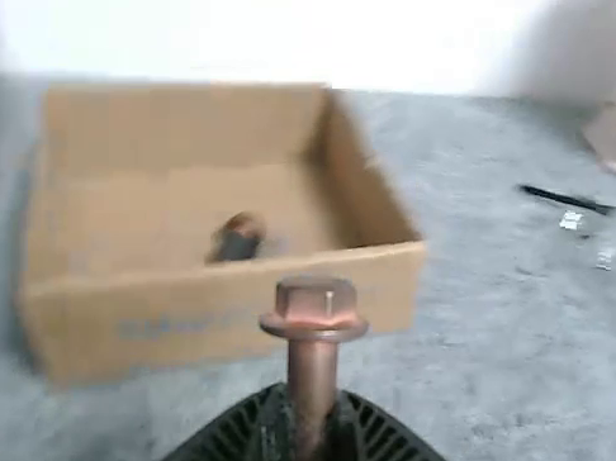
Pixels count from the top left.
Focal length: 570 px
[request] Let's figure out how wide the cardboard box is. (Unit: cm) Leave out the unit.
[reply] 15.3
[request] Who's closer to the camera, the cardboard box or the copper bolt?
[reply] copper bolt
